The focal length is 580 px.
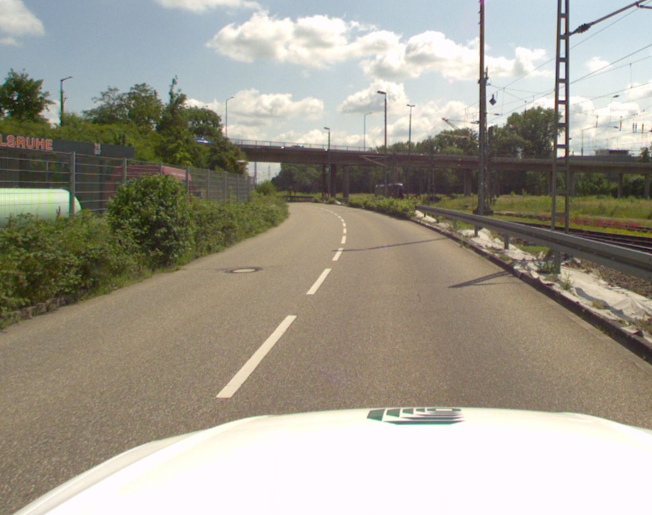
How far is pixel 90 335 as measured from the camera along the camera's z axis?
690 cm

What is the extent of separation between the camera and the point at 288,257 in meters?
14.2

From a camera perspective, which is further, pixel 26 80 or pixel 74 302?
pixel 26 80

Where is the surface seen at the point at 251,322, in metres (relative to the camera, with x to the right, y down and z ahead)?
(-0.83, 0.73, 7.15)

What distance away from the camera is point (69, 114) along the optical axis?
64795mm

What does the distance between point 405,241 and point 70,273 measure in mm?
10348

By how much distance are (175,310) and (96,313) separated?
3.18ft

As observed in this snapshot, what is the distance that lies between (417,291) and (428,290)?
0.72ft

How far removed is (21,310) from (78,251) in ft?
5.38

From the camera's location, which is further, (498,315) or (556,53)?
(556,53)

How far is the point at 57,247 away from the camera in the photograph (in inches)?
350

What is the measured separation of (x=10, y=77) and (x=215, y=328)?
7736 cm

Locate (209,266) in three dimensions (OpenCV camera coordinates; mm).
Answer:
(-2419, 149, 13000)

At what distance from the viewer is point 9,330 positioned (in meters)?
7.34

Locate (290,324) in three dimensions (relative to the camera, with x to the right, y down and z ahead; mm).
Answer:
(-365, 750, 6946)

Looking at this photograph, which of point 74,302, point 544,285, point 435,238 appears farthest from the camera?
point 435,238

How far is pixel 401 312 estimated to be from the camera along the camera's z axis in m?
7.25

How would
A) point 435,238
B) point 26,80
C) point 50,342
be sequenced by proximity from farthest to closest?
point 26,80
point 435,238
point 50,342

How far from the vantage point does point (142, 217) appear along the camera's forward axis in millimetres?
12052

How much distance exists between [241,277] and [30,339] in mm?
4504

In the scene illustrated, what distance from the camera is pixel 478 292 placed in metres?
8.61

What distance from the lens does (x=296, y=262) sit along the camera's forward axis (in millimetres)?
13045

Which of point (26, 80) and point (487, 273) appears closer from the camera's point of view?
point (487, 273)
